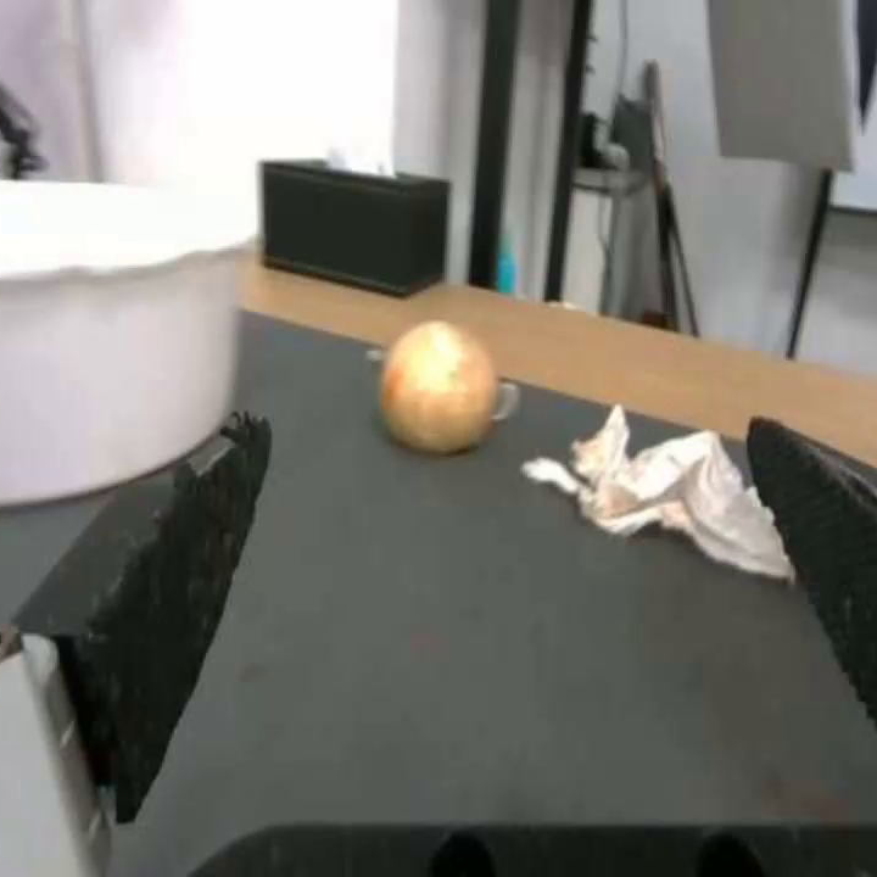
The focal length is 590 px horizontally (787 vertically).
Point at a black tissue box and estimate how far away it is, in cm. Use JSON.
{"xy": [356, 225], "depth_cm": 69.3}
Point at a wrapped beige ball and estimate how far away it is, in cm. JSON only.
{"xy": [439, 387], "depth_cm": 36.2}
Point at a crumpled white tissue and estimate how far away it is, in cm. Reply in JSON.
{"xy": [664, 489], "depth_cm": 32.8}
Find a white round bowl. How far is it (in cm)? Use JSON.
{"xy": [44, 334], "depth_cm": 26.1}
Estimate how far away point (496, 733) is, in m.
0.219
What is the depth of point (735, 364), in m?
0.611
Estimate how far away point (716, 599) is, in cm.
29.2
